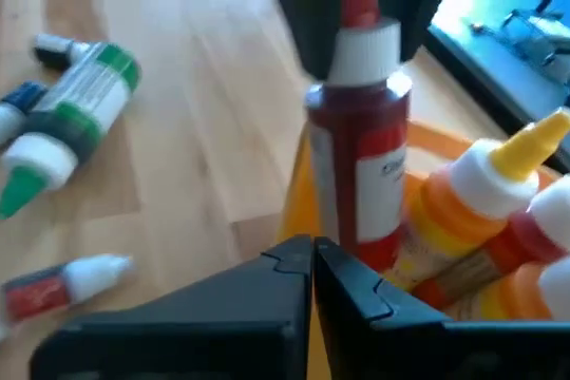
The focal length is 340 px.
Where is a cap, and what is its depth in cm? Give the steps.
Location: (519, 156)
Edges: (525, 127), (547, 156)
Size in the image = √((547 - 525)² + (156 - 127)²) = 36 px
True size ≈ 1.2 cm
Depth = focal length · true size / size in the image = 340 · 1.2 / 36 = 11.3 cm
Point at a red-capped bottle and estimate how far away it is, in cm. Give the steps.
Location: (357, 105)
Edges: (311, 130), (406, 137)
Size in the image = √((406 - 311)² + (137 - 130)²) = 95 px
True size ≈ 3.1 cm
Depth = focal length · true size / size in the image = 340 · 3.1 / 95 = 11.1 cm
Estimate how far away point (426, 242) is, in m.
0.141
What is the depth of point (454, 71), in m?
0.365
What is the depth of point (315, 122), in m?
0.112
